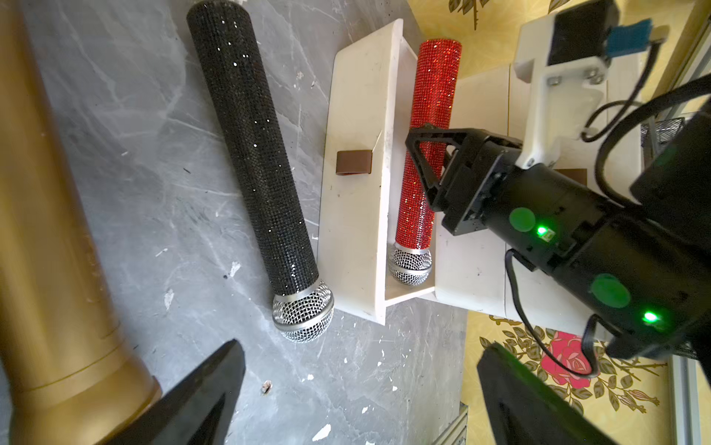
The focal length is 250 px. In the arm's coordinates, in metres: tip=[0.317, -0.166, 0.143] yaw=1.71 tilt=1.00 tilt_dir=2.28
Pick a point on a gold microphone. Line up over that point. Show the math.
Gold microphone: pixel (82, 386)
Spot straight below the gripper: (207, 292)
Offset right in the image ≈ -0.063 m
Offset up in the image ≈ -0.017 m
Image right, in the arm's axes = (cos(yaw), sin(yaw)) = (cos(1.71), sin(1.71)) = (-0.139, 0.990)
Image up, in the arm's axes = (-sin(yaw), cos(yaw)) = (-0.990, -0.139)
Move = offset right × image right + offset up × image up = -0.063 × (-0.139, 0.990) + (-0.017) × (-0.990, -0.139) = (0.026, -0.060) m
New position = tip + move = (0.317, -0.166) + (0.026, -0.060) = (0.343, -0.226) m
Length of the move = √(0.026² + (-0.060)²) = 0.065 m
Lined up already (within 0.02 m)? 0.065 ≥ 0.02, so no
